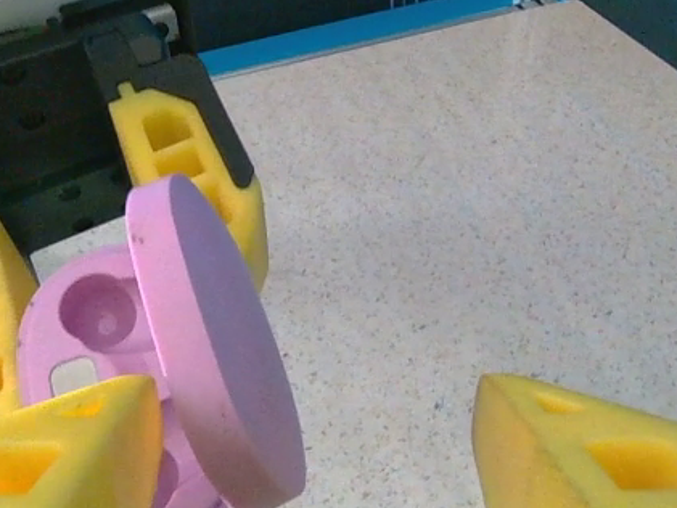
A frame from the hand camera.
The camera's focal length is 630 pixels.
1. Should the end effector go left or right so it's aligned with the pink oval charging case at (168, 307)?
left
2. Wrist camera view: which way, up or down, to aim the gripper at the pink oval charging case at (168, 307)?
up
3. Along the gripper's axis, how far is the pink oval charging case at (168, 307) ahead of the jaws (centimeters)? Just the number.
0.7
